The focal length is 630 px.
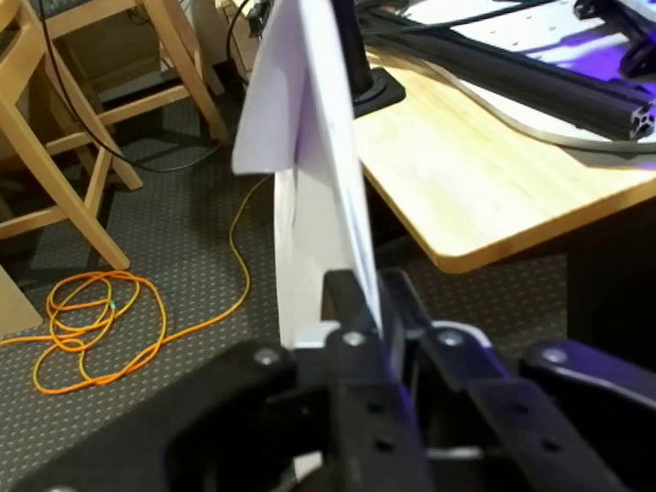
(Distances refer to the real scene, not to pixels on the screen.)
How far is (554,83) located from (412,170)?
127 millimetres

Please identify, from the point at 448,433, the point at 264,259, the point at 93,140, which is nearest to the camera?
the point at 448,433

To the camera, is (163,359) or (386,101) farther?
(163,359)

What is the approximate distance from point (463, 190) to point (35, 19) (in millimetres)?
1661

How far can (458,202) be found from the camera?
1.624ft

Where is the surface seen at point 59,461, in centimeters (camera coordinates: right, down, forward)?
(-3.9, 3.2, 8.9)

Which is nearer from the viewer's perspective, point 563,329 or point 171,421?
point 171,421

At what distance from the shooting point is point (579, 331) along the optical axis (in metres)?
0.683

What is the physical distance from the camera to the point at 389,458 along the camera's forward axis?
0.089 m

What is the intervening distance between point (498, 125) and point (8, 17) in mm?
1517

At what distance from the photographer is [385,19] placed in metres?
0.698

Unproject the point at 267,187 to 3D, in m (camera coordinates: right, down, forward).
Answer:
(-0.180, -0.171, 1.852)

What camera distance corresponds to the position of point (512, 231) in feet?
1.505

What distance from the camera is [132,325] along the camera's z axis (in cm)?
152.6

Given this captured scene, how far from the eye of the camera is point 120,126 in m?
2.383

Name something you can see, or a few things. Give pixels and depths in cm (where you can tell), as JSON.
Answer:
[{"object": "white paper bag", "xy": [315, 230]}, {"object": "wooden table", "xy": [493, 206], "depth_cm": 48.2}]

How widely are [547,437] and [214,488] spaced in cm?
5.5

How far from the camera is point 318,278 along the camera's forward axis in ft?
0.706
